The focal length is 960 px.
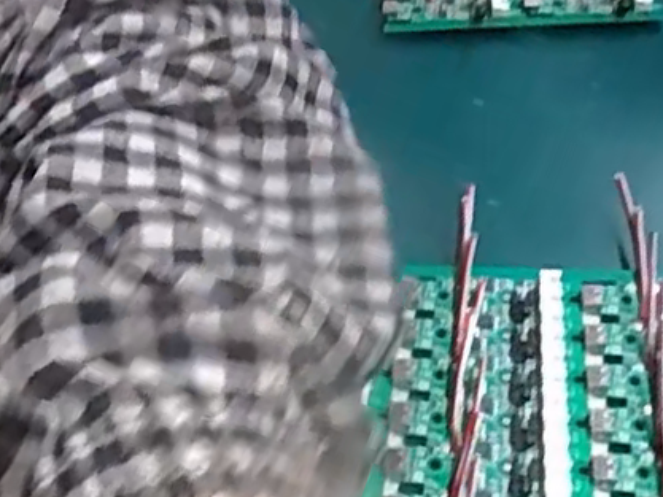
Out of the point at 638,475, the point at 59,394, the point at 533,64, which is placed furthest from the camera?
the point at 533,64

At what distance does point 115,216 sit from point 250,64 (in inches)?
3.01

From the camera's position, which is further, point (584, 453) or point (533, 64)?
point (533, 64)

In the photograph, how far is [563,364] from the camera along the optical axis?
1.011 feet

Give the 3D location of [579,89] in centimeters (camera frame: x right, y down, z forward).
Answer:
(10.4, -6.7, 39.5)

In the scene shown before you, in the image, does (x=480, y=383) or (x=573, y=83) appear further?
(x=573, y=83)

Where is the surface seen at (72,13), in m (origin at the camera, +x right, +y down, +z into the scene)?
(-0.073, -0.066, 0.273)

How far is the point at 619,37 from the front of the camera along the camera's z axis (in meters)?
0.409

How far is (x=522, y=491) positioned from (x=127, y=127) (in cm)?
15.4

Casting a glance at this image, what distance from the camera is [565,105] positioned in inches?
15.36

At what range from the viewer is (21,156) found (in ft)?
0.834

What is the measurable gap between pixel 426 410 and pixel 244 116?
0.368ft

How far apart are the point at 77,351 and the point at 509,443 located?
159mm

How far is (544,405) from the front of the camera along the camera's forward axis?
0.298 metres

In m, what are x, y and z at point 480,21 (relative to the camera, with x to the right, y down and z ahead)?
(0.065, -0.099, 0.412)

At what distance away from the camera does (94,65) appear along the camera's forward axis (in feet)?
0.861

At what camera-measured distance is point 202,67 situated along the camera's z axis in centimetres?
26.8

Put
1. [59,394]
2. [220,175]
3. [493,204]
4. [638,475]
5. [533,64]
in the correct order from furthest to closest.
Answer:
[533,64] → [493,204] → [638,475] → [220,175] → [59,394]

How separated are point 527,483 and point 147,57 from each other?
16.5 centimetres

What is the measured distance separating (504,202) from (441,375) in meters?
0.082

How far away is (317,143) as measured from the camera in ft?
0.872

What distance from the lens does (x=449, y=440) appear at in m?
0.299
